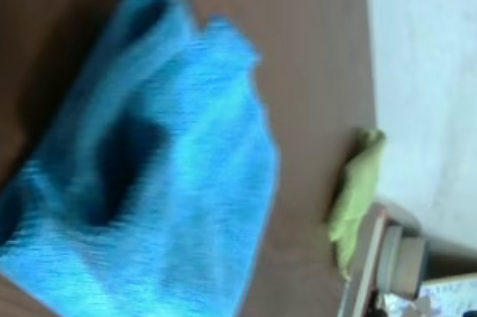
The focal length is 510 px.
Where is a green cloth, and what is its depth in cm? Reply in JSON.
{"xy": [356, 196], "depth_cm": 66.4}
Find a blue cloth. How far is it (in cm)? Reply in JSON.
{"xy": [125, 222], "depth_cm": 14.1}
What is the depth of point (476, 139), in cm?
88.1
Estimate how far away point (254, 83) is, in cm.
32.8
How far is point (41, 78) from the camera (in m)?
0.16
